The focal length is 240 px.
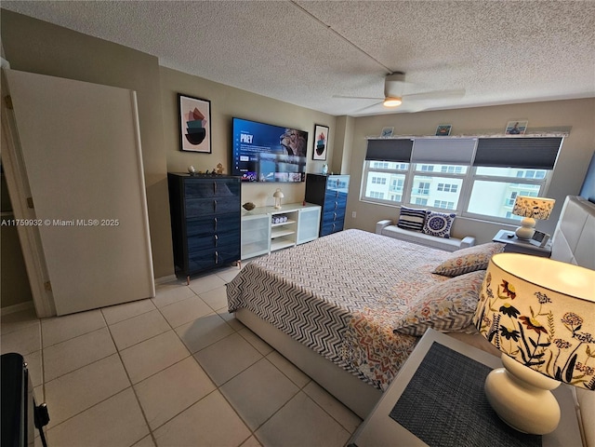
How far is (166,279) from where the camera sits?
2.87 m

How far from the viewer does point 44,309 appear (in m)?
2.11

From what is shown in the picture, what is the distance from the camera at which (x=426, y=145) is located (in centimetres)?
395

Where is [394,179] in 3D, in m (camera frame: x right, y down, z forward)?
(1.83, -0.83, 4.48)

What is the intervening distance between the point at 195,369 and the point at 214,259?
143 centimetres

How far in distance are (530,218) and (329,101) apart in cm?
288

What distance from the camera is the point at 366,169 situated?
4766 mm

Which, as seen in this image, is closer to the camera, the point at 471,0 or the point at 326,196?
the point at 471,0

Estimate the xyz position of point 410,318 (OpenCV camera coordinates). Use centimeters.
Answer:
(61, 51, 129)

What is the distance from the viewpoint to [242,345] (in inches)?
78.0

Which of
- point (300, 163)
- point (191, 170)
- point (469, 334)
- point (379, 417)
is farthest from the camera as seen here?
point (300, 163)

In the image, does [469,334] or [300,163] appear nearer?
[469,334]

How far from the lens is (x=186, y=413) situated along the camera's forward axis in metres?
1.43

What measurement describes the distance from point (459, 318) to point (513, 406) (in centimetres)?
49

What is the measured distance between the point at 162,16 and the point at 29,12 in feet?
3.25

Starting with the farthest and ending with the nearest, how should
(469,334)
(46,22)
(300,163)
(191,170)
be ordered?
(300,163)
(191,170)
(46,22)
(469,334)

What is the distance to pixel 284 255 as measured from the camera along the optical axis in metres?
2.30

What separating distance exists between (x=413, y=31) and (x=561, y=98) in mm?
2638

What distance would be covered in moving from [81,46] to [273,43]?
63.1 inches

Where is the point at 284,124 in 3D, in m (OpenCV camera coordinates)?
(-0.22, -1.61, 3.88)

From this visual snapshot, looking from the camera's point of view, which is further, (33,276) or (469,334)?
(33,276)

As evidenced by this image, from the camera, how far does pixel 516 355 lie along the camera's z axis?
2.05 ft

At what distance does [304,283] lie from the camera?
1787 millimetres
